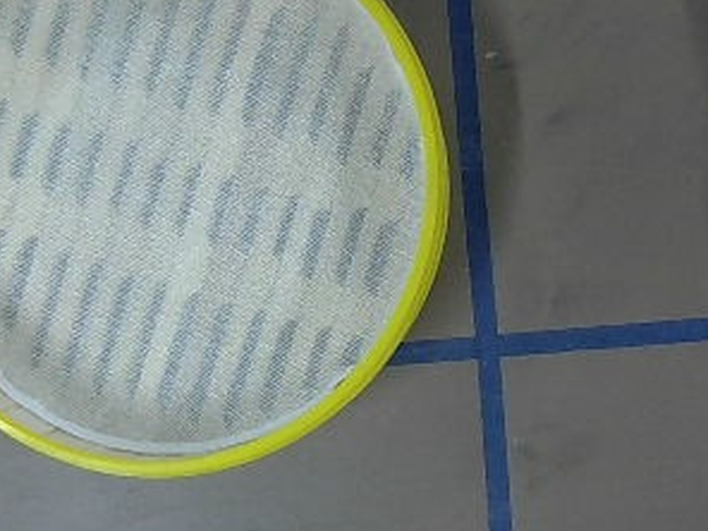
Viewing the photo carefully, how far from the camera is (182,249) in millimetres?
457

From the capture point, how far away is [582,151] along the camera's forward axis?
1.525 ft

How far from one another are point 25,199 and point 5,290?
0.119 feet

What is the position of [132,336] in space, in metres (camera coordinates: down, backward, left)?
(0.028, -0.458, 0.088)

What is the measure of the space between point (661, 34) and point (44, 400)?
29.3cm

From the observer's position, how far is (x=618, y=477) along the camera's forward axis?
18.42 inches

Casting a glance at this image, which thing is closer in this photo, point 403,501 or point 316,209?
point 316,209

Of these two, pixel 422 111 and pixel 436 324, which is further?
pixel 436 324

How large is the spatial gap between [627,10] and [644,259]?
10.7cm

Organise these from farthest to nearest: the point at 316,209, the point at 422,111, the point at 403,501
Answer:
the point at 403,501 > the point at 316,209 > the point at 422,111

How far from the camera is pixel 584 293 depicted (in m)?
0.47

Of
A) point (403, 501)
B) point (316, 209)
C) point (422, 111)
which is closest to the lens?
point (422, 111)

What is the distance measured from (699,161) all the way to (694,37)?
0.175 feet

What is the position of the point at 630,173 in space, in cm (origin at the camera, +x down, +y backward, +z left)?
(-3.9, -46.3, -11.8)

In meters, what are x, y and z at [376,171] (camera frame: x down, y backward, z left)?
(-0.038, -0.441, -0.009)

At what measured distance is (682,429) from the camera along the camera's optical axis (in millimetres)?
464

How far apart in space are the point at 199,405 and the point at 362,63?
0.15 meters

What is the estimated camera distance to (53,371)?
1.480 feet

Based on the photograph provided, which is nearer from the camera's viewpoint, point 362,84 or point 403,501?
point 362,84

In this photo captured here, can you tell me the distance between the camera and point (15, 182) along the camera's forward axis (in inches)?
17.79

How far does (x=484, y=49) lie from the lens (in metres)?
0.47

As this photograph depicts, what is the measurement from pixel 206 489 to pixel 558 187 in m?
0.20

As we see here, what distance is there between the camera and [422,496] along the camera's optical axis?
0.48 metres
